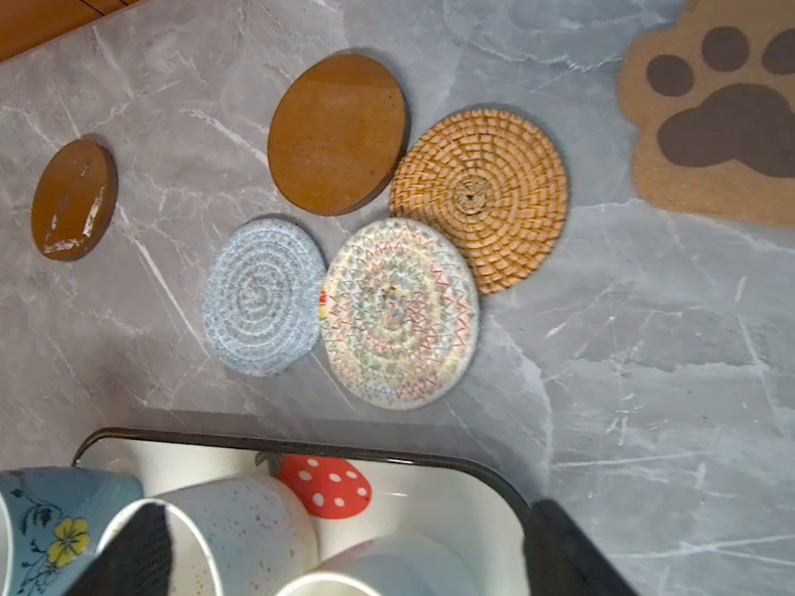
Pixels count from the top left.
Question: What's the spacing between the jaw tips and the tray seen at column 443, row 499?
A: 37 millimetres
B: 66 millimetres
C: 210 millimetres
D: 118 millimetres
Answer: C

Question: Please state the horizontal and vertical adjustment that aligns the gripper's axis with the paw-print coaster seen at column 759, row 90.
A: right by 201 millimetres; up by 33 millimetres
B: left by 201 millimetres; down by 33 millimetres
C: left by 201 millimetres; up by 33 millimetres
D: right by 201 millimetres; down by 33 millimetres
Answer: A

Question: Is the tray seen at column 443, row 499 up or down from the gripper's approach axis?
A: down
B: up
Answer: A

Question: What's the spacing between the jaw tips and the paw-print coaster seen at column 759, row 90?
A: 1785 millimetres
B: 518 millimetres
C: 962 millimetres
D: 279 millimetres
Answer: D

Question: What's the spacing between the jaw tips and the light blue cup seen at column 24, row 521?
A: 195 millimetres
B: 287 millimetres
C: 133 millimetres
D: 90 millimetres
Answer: B

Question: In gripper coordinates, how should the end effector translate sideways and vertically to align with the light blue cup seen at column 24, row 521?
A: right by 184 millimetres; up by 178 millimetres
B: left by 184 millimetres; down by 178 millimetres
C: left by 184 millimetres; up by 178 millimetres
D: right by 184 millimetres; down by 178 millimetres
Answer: B

